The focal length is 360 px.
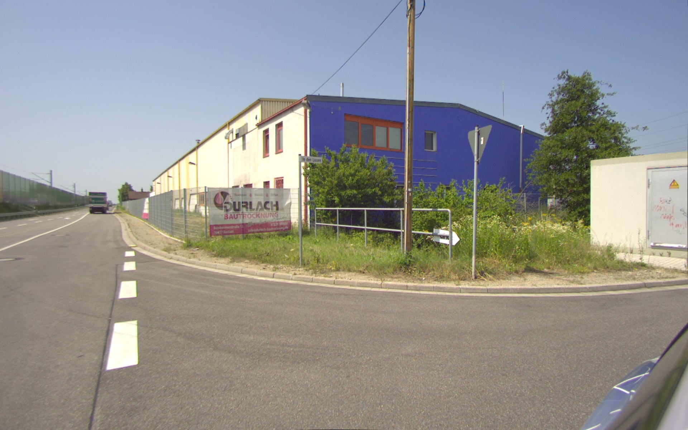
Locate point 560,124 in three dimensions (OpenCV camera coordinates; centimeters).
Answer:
(1485, -561, 2392)

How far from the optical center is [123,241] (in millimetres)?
16316

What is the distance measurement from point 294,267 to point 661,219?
1064 centimetres

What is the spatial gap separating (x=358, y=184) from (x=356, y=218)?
154cm

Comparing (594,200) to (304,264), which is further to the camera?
(594,200)

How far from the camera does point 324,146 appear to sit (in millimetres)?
17417

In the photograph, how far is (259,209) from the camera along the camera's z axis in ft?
46.8

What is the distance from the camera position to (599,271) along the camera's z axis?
8.02 m

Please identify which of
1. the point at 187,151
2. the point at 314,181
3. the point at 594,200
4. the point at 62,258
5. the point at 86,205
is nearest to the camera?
the point at 62,258

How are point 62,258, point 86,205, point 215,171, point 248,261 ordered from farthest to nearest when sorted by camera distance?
1. point 86,205
2. point 215,171
3. point 62,258
4. point 248,261

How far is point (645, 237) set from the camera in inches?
418

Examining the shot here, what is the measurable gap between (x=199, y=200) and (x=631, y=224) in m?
14.3

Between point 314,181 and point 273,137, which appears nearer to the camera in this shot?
point 314,181

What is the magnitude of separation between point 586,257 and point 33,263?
14.2 meters

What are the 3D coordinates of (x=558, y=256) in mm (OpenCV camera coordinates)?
(5596, 1128, 9078)

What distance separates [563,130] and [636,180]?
13987 millimetres

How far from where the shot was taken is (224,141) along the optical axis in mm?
31563

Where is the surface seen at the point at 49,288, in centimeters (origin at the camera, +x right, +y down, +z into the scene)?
(-536, 137, 657)

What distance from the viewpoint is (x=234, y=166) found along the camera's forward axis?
93.2 ft

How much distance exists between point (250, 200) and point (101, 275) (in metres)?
6.71

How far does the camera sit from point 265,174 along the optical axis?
22.5 meters

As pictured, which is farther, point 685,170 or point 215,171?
point 215,171

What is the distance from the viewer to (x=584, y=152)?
21365 millimetres
